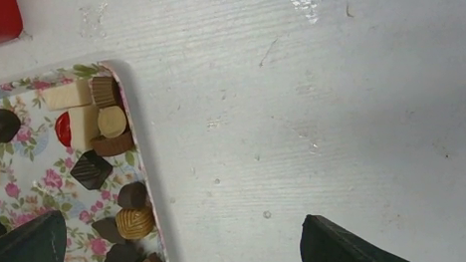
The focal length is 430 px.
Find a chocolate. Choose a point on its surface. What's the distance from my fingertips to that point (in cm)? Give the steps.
Where the fingertips would meet: pixel (182, 219), depth ≈ 14.9 cm
Chocolate: pixel (93, 169), depth ≈ 35.6 cm
Forward = object depth - fingertip depth = 35.6 - 14.9 = 20.7 cm
Right of the fingertips ≈ -7.7 cm
Down from the fingertips ≈ -1.6 cm
Total distance = sqrt(forward^2 + right^2 + down^2) = sqrt(20.7^2 + (-7.7)^2 + (-1.6)^2) = 22.1 cm
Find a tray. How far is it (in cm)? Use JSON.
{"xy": [37, 189], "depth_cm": 39.7}
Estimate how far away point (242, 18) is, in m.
0.302
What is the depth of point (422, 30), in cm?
26.9
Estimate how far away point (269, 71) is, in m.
0.306
